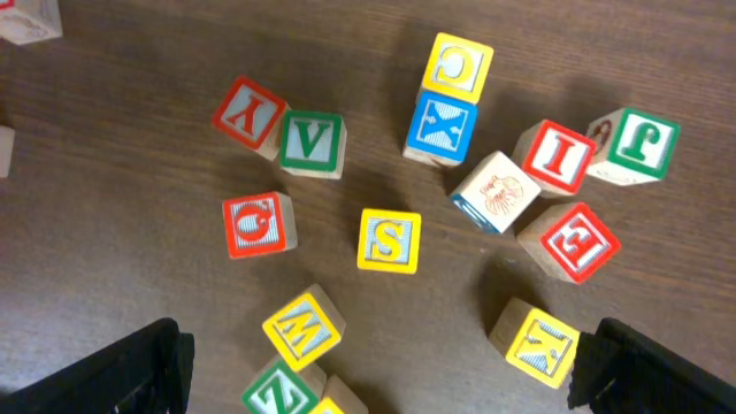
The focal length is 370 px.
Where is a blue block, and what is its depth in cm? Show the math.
Position in the image: (445, 116)
Edges: (413, 117), (472, 135)
Size in the image = √((472 − 413)² + (135 − 117)²) = 62 px
Physical size ≈ 3.2 cm
Distance from the camera = focal length × physical size ÷ size in the image = 370 × 3.2 ÷ 62 = 19.1 cm
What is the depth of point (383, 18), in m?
0.227
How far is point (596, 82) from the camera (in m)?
0.222
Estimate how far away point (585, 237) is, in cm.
18.6
